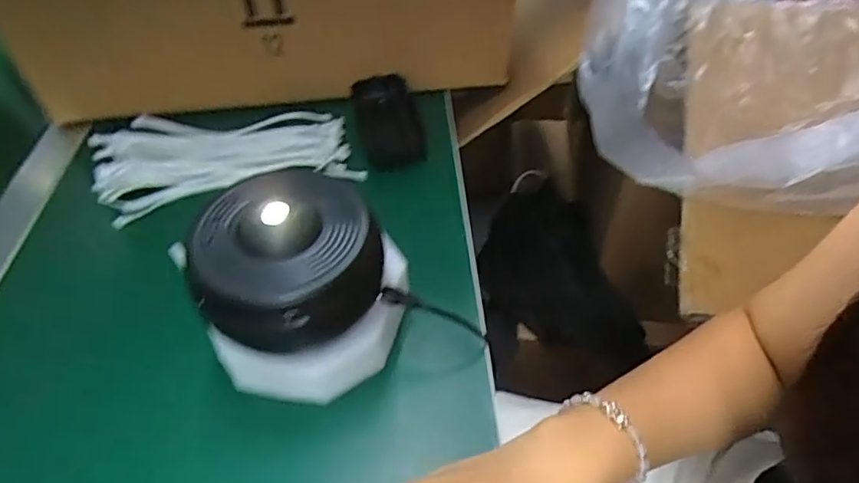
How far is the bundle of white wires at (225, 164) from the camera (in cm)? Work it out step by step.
Opposite edges: (94, 182), (345, 131)
Actual span ≈ 22.8 cm
Span in pixels = √((345 − 94)² + (182 − 131)²) = 256 px
Focal length ≈ 560 px
Distance = focal length × actual span ÷ span in pixels = 560 × 22.8 ÷ 256 = 49.9 cm
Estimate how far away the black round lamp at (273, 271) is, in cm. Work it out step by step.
Opposite edges: (186, 260), (384, 260)
Actual span ≈ 10.8 cm
Span in pixels = 384 − 186 = 198 px
Distance = focal length × actual span ÷ span in pixels = 560 × 10.8 ÷ 198 = 30.5 cm
